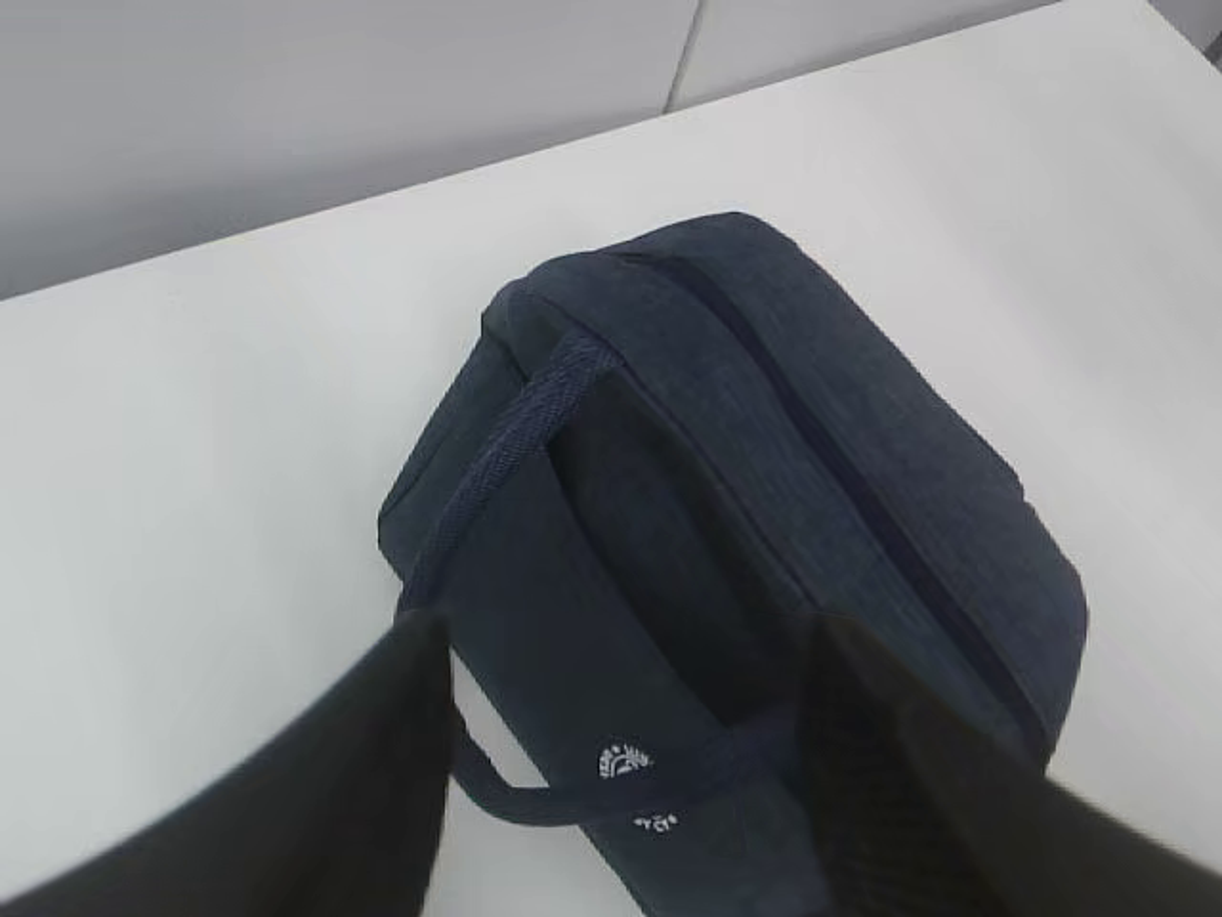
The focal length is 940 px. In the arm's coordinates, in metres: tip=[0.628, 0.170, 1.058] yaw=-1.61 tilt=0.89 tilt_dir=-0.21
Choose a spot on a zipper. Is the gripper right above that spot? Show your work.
Zipper: pixel (673, 268)
Spot straight below the gripper: (459, 871)
Error right in the picture ≈ 0.038 m
Error up in the picture ≈ 0.158 m
Picture right, in the arm's axes = (cos(yaw), sin(yaw)) = (cos(-1.61), sin(-1.61)) = (-0.039, -0.999)
Picture up, in the arm's axes = (-sin(yaw), cos(yaw)) = (0.999, -0.039)
Move = error right × picture right + error up × picture up = 0.038 × (-0.039, -0.999) + 0.158 × (0.999, -0.039) = (0.156, -0.044) m
Target = tip + move = (0.628, 0.170) + (0.156, -0.044) = (0.784, 0.126) m
Length of the move = √(0.156² + (-0.044)²) = 0.162 m
Lined up (within 0.02 m)? 0.162 ≥ 0.02, so no
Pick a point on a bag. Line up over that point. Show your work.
Bag: pixel (680, 457)
Spot straight below the gripper: (459, 871)
Error right in the picture ≈ 0.037 m
Error up in the picture ≈ 0.091 m
Picture right, in the arm's axes = (cos(yaw), sin(yaw)) = (cos(-1.61), sin(-1.61)) = (-0.039, -0.999)
Picture up, in the arm's axes = (-sin(yaw), cos(yaw)) = (0.999, -0.039)
Move = error right × picture right + error up × picture up = 0.037 × (-0.039, -0.999) + 0.091 × (0.999, -0.039) = (0.089, -0.041) m
Target = tip + move = (0.628, 0.170) + (0.089, -0.041) = (0.717, 0.129) m
Length of the move = √(0.089² + (-0.041)²) = 0.098 m
Lined up already (within 0.02 m)? 0.098 ≥ 0.02, so no
